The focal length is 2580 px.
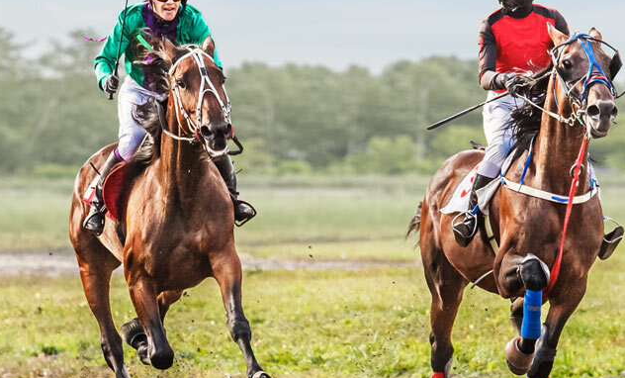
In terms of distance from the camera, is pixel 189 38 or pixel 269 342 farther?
pixel 269 342

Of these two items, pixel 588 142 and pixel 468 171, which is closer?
pixel 588 142

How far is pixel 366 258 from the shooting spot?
71457 millimetres

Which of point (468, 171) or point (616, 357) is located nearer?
point (468, 171)

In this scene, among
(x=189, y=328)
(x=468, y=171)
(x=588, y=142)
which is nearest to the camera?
(x=588, y=142)

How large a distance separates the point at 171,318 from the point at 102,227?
738 inches

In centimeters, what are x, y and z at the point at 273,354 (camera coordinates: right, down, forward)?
(-54, 231, 3598)

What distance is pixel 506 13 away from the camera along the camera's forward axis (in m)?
21.7

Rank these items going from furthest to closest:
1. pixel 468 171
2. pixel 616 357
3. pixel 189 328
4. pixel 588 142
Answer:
pixel 189 328
pixel 616 357
pixel 468 171
pixel 588 142

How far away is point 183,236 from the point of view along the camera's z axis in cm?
1992

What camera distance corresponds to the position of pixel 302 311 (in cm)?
4203

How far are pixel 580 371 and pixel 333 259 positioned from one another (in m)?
39.2

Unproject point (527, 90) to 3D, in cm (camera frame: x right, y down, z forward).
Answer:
(172, -79, 2052)

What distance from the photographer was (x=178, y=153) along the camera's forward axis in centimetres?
2004

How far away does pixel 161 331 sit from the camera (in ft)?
65.3

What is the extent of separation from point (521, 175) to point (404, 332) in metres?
18.1

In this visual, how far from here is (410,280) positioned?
52921mm

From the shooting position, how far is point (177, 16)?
2180 centimetres

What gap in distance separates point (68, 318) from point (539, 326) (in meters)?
25.1

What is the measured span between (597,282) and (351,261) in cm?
1561

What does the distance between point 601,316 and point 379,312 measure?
160 inches

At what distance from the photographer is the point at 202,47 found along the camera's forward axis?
1979 centimetres

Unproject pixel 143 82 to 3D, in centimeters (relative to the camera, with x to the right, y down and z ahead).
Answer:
(-145, -91, 2221)
